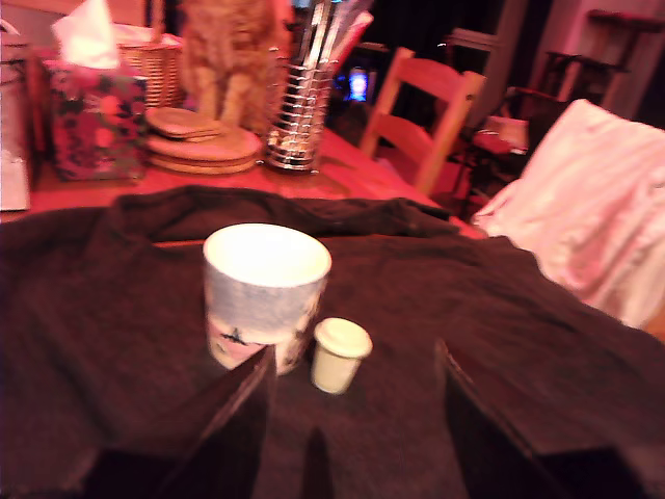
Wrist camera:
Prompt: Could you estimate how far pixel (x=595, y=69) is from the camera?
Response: 101.0 inches

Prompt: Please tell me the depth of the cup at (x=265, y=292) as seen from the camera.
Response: 11.1 inches

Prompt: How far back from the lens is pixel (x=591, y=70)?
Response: 101.6 inches

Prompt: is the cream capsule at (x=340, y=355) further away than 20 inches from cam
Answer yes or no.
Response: no

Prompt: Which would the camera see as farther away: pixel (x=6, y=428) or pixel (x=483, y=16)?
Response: pixel (x=483, y=16)

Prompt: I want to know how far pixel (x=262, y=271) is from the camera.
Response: 13.9 inches

